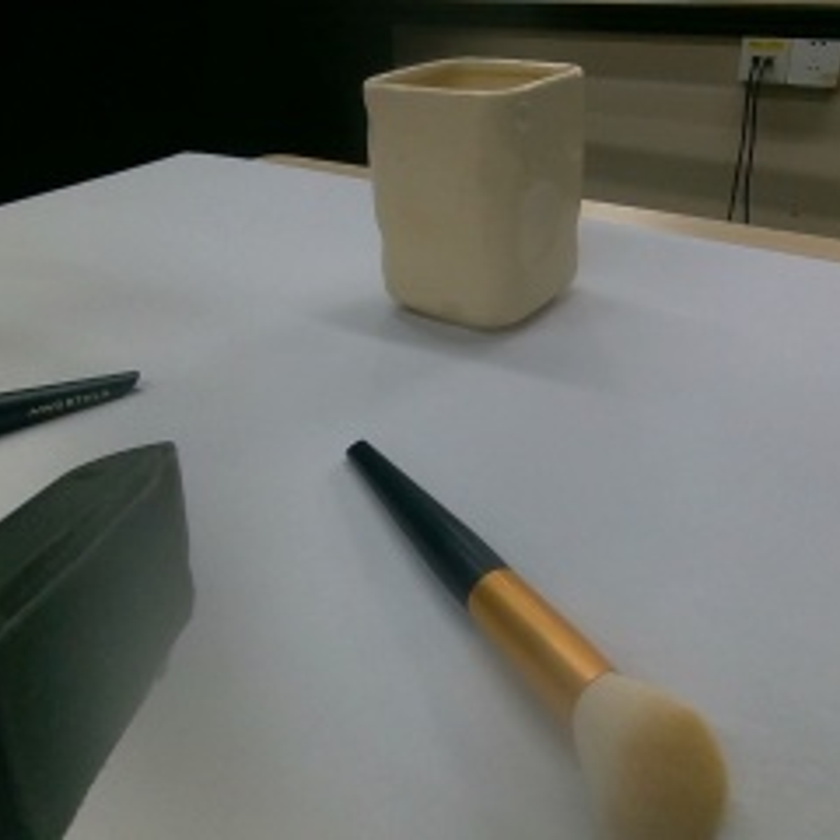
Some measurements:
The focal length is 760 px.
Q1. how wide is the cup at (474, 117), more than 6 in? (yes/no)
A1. No

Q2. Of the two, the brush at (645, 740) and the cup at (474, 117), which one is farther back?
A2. The cup

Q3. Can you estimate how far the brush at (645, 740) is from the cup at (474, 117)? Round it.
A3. 10 in

